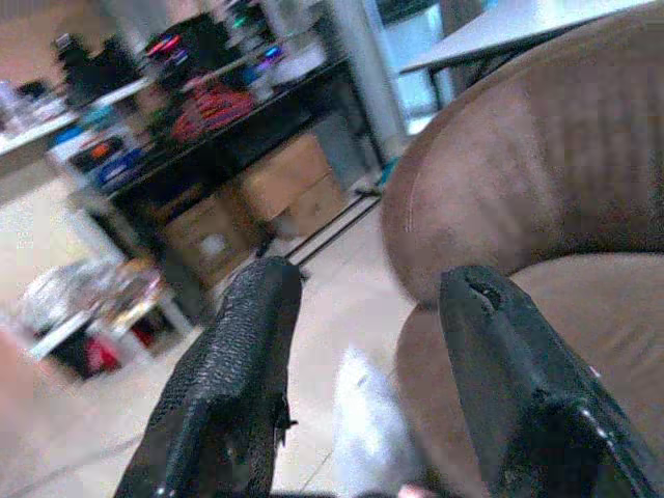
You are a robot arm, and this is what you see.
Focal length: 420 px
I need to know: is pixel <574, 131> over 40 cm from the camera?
yes
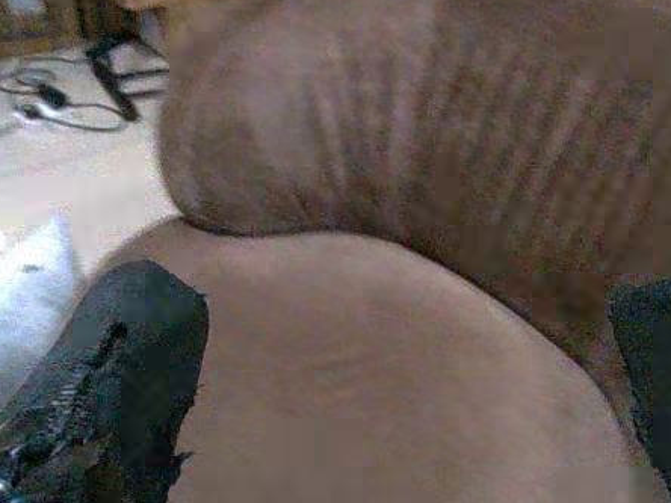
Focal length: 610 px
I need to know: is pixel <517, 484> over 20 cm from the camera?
yes
